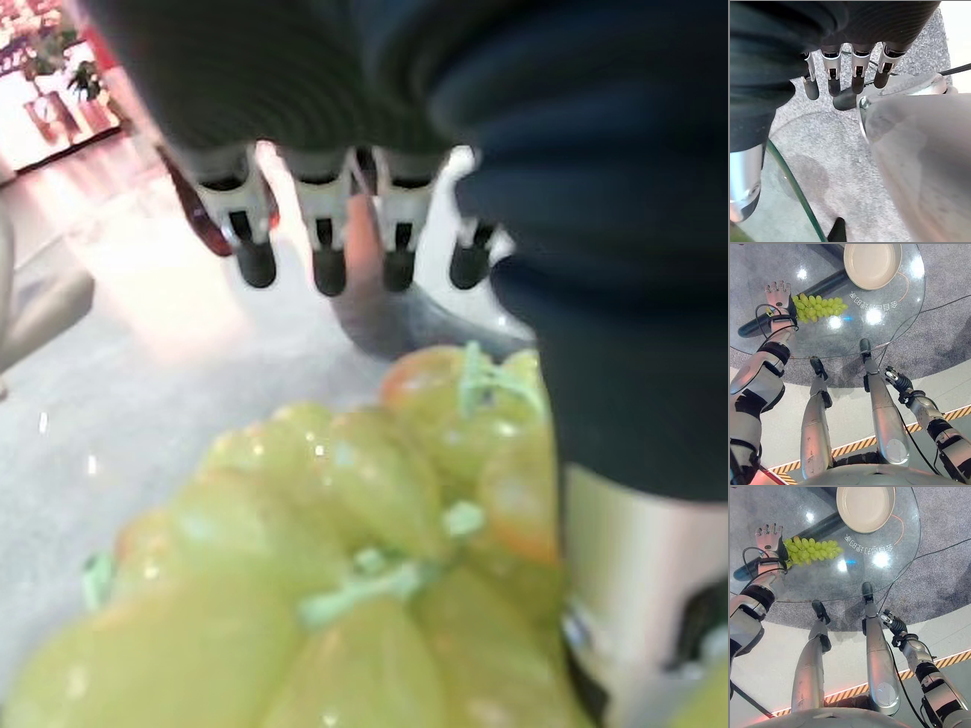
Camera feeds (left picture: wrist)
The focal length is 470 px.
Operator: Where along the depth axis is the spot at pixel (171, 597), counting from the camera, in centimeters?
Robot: 6.7 centimeters
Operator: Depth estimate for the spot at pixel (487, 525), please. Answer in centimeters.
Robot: 7.7 centimeters
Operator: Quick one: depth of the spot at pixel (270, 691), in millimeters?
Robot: 60 millimeters
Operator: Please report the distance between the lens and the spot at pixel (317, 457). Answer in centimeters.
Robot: 8.8 centimeters
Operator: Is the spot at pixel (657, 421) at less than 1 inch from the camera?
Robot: no
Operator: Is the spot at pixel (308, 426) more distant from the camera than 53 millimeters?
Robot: yes
